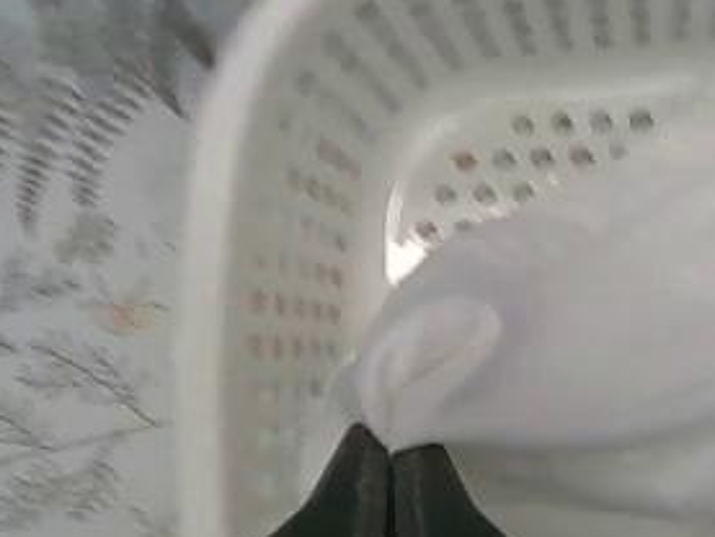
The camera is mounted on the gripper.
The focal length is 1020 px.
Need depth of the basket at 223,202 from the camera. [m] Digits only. 0.241
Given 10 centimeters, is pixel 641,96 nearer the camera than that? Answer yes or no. no
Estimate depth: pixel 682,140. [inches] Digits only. 11.2
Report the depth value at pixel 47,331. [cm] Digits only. 33.9
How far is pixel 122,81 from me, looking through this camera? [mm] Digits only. 340
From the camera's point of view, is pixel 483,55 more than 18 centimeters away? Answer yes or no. yes
